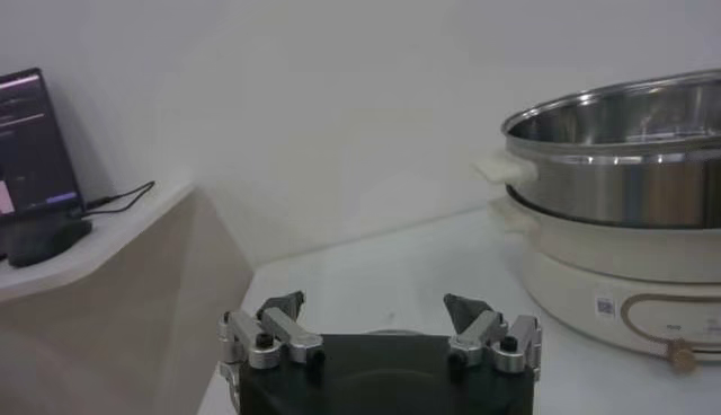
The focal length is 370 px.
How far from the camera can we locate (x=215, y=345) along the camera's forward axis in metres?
0.838

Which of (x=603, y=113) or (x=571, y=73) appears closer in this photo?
(x=603, y=113)

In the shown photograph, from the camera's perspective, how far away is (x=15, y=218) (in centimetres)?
65.4

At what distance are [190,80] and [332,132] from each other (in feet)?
0.873

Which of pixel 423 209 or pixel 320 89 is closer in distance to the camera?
pixel 320 89

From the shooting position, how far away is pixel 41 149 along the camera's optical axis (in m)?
0.639

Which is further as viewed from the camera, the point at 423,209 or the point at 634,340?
the point at 423,209

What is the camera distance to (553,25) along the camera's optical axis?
0.653m

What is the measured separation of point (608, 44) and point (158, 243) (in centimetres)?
94.5

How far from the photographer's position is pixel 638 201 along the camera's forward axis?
30.5cm

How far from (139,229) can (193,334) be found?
0.403 m

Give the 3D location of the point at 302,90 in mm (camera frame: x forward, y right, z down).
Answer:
(668, -108, -213)

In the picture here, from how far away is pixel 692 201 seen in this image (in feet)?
0.938

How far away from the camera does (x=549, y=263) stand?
0.410 metres

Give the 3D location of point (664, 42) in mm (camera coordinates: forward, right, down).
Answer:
(664, 546, -301)

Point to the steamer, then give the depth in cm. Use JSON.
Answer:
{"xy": [614, 169], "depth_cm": 30.8}

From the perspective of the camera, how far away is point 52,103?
2.067 feet

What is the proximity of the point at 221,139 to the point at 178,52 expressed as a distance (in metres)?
0.160
